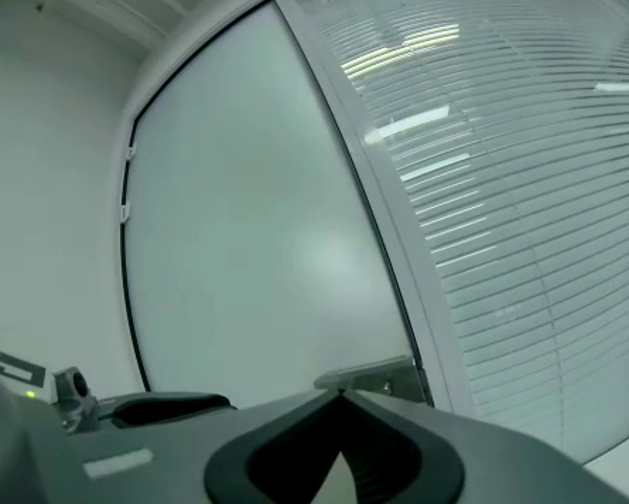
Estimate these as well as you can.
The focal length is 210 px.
At what distance from the camera does pixel <461, 119> appear? I need it in cm. A rough figure will do. Just the number.

28

Next, the distance between pixel <315, 299> and pixel <248, 133>. I need it in cm. A rough figure will do. Just the number.

40

what is the distance from camera to pixel <248, 133> minus the distance to pixel <330, 194>
I need it in cm. A rough figure will do. Just the number.

11

What's the z-distance of pixel <330, 113> from the camera? I need it in cm. A rough figure will do. Just the number.

38

what is distance of pixel <444, 289> to the camera
I need it in cm. A rough figure will do. Just the number.

25

Under 20 centimeters from the camera, pixel <228, 275>? True or false?

false

How far does the camera sit from pixel <315, 299>? I need it in cm. A rough figure will do. Just the number.

34

